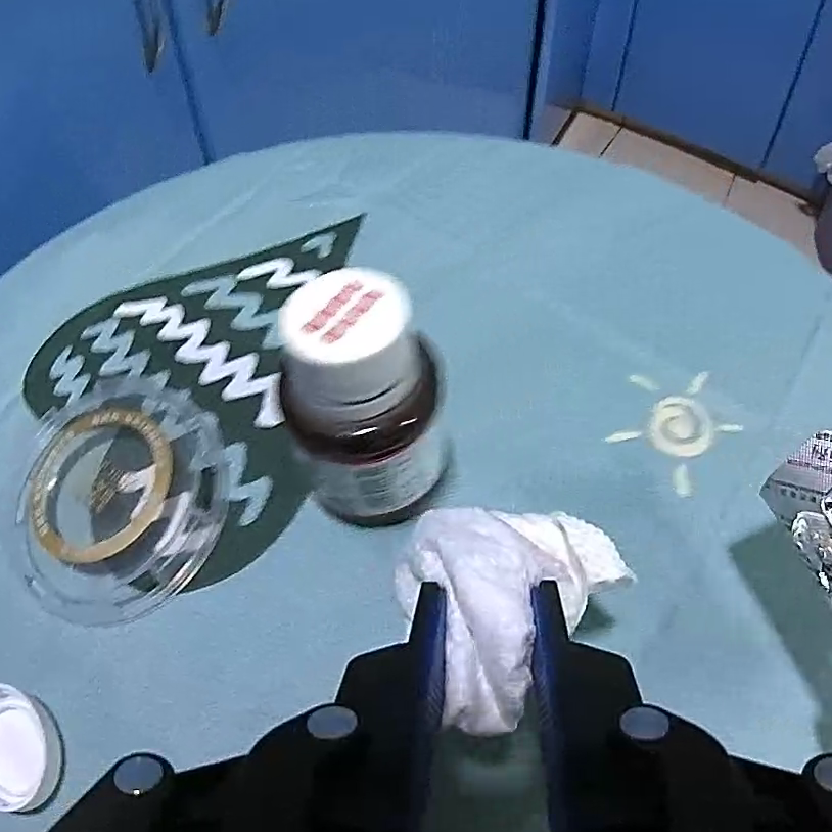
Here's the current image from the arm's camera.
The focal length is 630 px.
To put a marker next to the small white cap at <351, 355> on the side farthest from the white tissue, should it go on the right or left of the small white cap at <351, 355> in the photo?
left
Discarding the one that sits lower in the picture, which of the small white cap at <351, 355> or the white tissue is kept?
the small white cap
From the camera's view, is it untrue that the white tissue is not to the right of the small white cap at <351, 355>?
yes
